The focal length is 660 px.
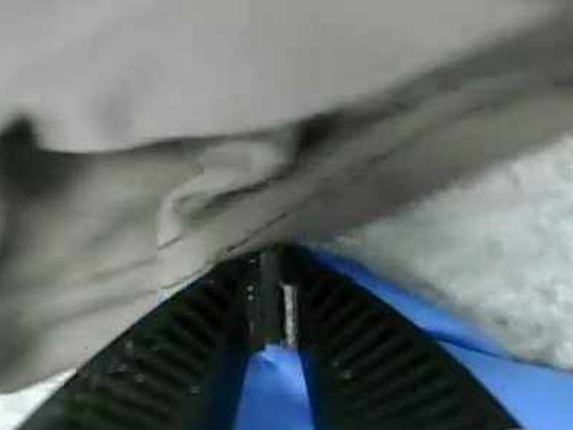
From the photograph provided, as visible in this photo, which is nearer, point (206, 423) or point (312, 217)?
point (206, 423)

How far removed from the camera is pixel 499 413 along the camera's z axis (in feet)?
0.332

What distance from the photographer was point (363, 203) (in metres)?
0.149

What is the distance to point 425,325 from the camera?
0.138m

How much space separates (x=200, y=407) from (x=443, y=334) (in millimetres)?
58

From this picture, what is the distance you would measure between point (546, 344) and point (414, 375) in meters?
0.048

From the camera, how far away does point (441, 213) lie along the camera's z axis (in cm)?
13.5

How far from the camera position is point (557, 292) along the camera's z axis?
137 millimetres

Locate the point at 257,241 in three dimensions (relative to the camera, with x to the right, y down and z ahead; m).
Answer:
(-0.007, 0.006, 0.154)

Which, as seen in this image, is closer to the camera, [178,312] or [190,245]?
[178,312]

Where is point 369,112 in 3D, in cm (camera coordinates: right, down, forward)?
(1.8, -2.2, 14.2)

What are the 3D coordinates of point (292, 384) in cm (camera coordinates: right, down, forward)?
(0.1, 3.9, 15.7)

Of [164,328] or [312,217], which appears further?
[312,217]

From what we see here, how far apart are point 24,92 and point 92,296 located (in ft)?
0.165

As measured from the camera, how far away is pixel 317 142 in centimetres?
14.5

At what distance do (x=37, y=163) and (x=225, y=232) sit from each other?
4.3 centimetres

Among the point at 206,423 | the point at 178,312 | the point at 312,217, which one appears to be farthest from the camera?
the point at 312,217

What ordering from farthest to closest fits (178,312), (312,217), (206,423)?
(312,217) > (178,312) > (206,423)

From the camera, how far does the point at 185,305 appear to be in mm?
131

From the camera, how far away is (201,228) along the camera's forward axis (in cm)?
15.2

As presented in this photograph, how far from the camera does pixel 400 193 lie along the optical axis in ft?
0.483

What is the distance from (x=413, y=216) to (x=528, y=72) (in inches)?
1.55

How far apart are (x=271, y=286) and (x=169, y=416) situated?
0.153ft
